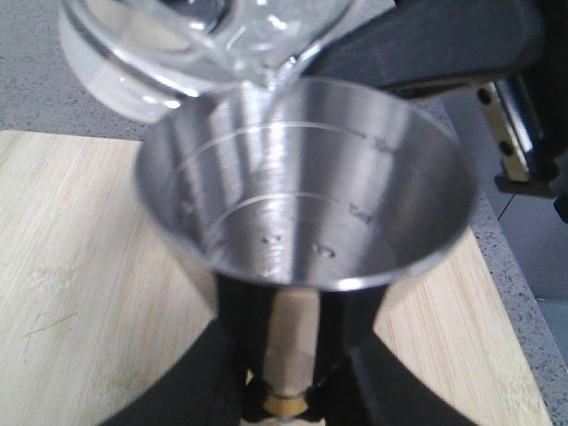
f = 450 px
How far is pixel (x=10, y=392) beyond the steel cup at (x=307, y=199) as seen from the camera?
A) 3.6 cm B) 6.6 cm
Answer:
B
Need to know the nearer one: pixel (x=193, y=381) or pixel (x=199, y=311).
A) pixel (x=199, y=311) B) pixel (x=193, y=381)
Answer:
B
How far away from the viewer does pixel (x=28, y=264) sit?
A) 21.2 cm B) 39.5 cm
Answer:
A
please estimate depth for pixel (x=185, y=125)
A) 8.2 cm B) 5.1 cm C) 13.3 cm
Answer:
A
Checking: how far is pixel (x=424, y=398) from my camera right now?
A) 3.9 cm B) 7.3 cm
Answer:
B
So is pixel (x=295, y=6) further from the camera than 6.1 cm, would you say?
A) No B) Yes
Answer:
B
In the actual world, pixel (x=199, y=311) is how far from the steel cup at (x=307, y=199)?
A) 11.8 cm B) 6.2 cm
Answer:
A
